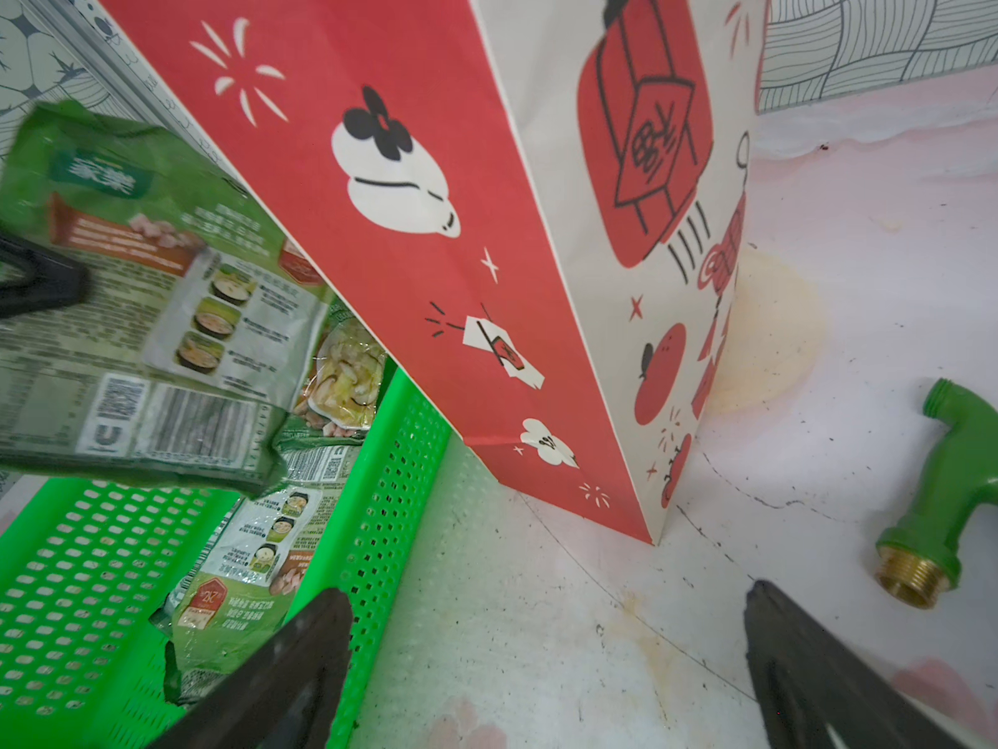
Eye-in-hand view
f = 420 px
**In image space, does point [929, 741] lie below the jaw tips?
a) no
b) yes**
b

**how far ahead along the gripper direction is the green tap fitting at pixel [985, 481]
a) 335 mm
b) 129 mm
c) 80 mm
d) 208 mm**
c

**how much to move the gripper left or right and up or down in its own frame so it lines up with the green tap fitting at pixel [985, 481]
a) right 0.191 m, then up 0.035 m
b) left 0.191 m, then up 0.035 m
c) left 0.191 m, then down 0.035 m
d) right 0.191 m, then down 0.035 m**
d

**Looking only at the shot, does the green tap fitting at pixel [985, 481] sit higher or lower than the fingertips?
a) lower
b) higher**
b

